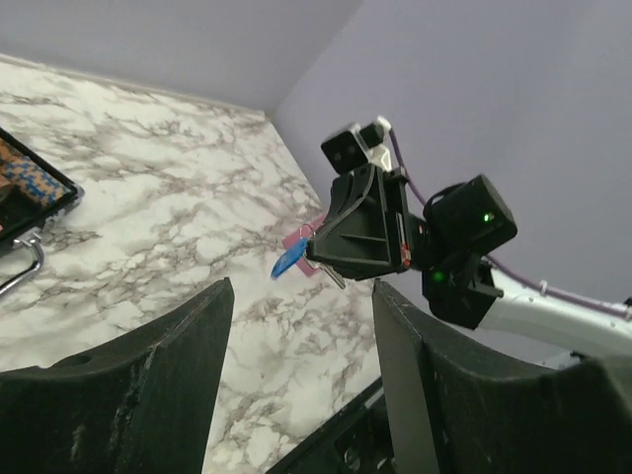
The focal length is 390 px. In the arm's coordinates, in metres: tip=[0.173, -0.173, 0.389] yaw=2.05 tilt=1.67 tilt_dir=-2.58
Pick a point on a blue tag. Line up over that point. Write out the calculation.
Blue tag: at (294, 252)
Going straight down, the gripper lands: below the image
Gap right in the image ≈ 0.047 m
Gap up in the image ≈ 0.110 m
Image right, in the arm's axes = (cos(yaw), sin(yaw)) = (cos(2.05), sin(2.05)) = (-0.461, 0.887)
Image up, in the arm's axes = (-sin(yaw), cos(yaw)) = (-0.887, -0.461)
Move = gap right * image right + gap up * image up = 0.047 * (-0.461, 0.887) + 0.110 * (-0.887, -0.461) = (-0.119, -0.009) m
Goal = tip + move = (0.173, -0.173) + (-0.119, -0.009) = (0.054, -0.182) m
Distance to move = sqrt((-0.119)^2 + (-0.009)^2) = 0.119 m
Lined up before the move (within 0.02 m)? 0.119 >= 0.02, so no
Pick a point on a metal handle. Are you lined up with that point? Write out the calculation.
Metal handle: at (32, 242)
Going straight down, the gripper lands: below the image
Gap right in the image ≈ -0.133 m
Gap up in the image ≈ 0.219 m
Image right, in the arm's axes = (cos(yaw), sin(yaw)) = (cos(2.05), sin(2.05)) = (-0.461, 0.887)
Image up, in the arm's axes = (-sin(yaw), cos(yaw)) = (-0.887, -0.461)
Move = gap right * image right + gap up * image up = -0.133 * (-0.461, 0.887) + 0.219 * (-0.887, -0.461) = (-0.133, -0.219) m
Goal = tip + move = (0.173, -0.173) + (-0.133, -0.219) = (0.040, -0.392) m
Distance to move = sqrt((-0.133)^2 + (-0.219)^2) = 0.256 m
Lined up (within 0.02 m)? 0.256 >= 0.02, so no
